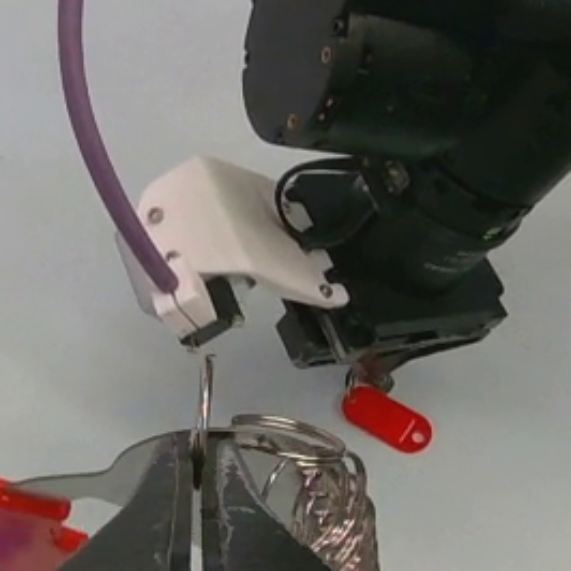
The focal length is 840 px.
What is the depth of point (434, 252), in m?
0.306
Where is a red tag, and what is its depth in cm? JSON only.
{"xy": [368, 406], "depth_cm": 42.7}
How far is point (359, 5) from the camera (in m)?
0.219
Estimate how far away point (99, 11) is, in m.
0.645
